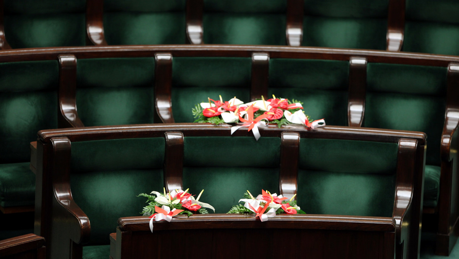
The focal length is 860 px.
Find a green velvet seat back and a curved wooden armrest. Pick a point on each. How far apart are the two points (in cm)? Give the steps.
Green velvet seat back: at (114, 180), depth ~ 463.4 cm
Curved wooden armrest: at (64, 197), depth ~ 445.6 cm
Difference in the image plane ~ 24.5 cm
Depth difference = 463.4 - 445.6 = 17.8 cm
Distance = sqrt(difference in the image plane**2 + depth difference**2) = sqrt(24.5**2 + 17.8**2) = 30.3 cm
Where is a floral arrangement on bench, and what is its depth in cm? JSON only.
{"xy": [254, 113], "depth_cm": 485.4}
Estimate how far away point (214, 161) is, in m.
4.73
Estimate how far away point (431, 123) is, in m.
5.29
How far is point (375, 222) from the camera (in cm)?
398.8
